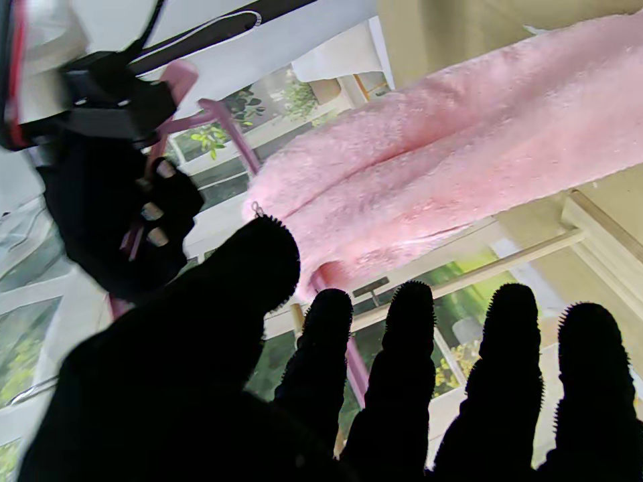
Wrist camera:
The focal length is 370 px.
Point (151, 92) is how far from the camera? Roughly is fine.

22 cm from the camera.

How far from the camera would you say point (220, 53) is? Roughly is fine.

I'd estimate 88 cm.

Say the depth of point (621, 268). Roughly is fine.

35 cm or so.

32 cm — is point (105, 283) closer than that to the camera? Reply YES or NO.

YES

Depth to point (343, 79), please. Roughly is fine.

96 cm from the camera.

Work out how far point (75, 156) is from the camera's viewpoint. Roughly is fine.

Somewhere near 24 cm.

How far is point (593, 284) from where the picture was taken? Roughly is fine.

40 cm.

